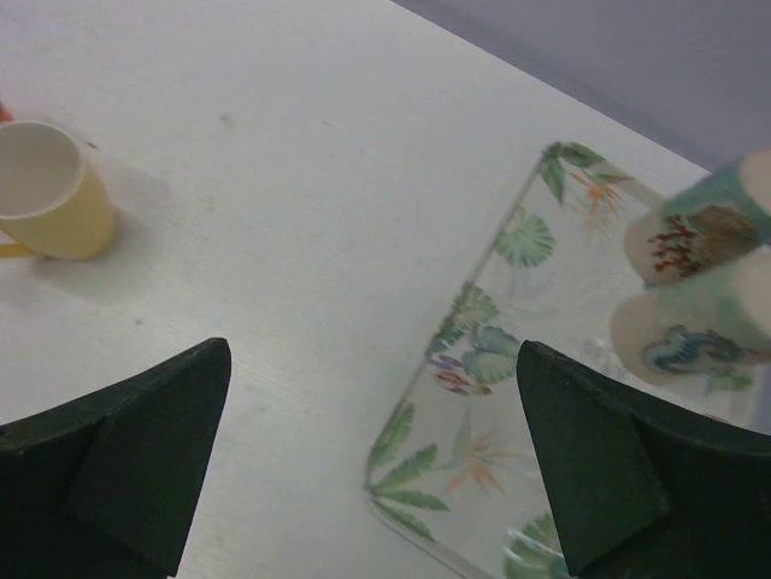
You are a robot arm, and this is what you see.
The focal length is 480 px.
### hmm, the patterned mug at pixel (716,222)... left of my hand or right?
right

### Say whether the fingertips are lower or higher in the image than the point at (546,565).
higher

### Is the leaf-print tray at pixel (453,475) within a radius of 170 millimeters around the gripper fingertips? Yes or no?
no

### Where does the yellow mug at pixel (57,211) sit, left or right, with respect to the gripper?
left

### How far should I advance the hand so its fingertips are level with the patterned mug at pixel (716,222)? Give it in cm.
around 22.9 centimeters

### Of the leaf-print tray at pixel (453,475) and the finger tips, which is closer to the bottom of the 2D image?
the leaf-print tray at pixel (453,475)

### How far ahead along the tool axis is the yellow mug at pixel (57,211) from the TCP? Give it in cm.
around 17.0 centimeters

